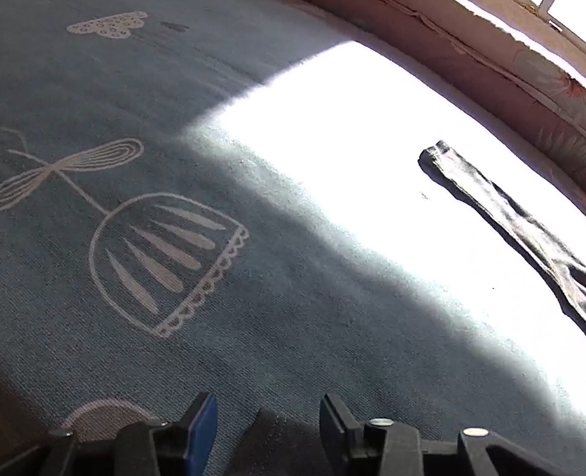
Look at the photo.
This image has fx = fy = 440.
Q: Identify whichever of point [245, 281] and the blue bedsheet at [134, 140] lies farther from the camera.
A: the blue bedsheet at [134, 140]
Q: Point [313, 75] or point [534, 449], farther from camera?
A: The farther one is point [313, 75].
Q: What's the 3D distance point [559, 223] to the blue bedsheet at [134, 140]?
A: It comes to 0.569 meters.
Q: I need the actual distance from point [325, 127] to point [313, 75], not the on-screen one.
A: ~0.144 meters
